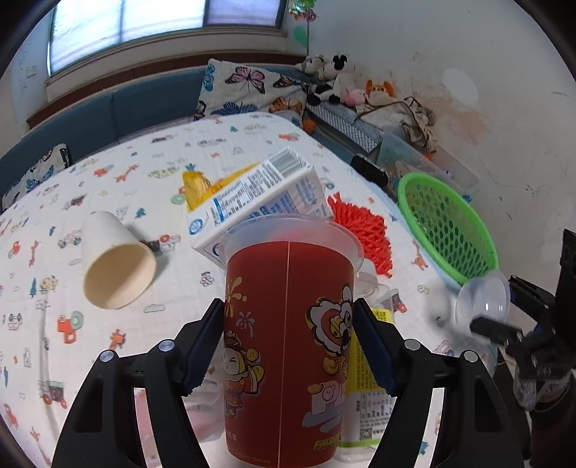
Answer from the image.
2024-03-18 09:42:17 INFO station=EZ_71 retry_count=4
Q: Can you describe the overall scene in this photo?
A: A gripper with two dark jaws is above a white table or cloth printed with small colourful figures, with a red printed cup in front of it. Boxes, a white cup lying on its side, a crinkly red item and a green bowl-like container are spread around. Behind them are a dark padded backrest, a patterned pillow, some soft toys and a window.
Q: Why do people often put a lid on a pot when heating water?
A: A lid keeps heat and steam in, so the water boils sooner.
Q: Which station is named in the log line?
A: EZ_71
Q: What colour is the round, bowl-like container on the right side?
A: Bright green
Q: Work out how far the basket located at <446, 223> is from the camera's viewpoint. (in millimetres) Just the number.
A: 430
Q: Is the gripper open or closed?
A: The gripper is open, with its two jaws apart on either side of the red cup.
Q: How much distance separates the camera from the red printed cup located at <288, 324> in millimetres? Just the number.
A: 84
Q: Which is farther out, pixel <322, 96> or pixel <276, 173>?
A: pixel <322, 96>
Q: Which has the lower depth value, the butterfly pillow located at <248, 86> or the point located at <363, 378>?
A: point located at <363, 378>
